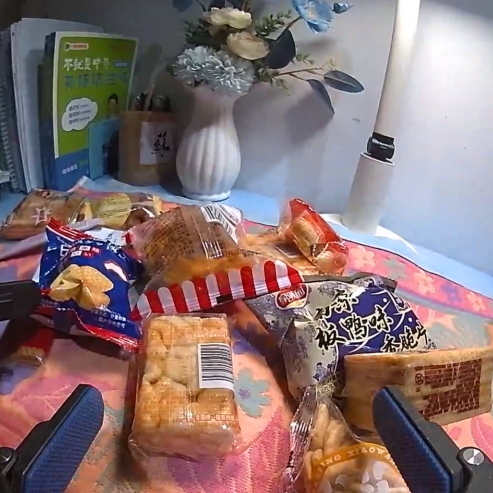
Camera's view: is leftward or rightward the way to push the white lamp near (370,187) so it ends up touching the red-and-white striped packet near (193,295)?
leftward
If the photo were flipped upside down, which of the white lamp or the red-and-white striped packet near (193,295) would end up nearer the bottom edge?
the white lamp
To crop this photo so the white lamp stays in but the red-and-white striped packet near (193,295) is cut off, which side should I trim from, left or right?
left
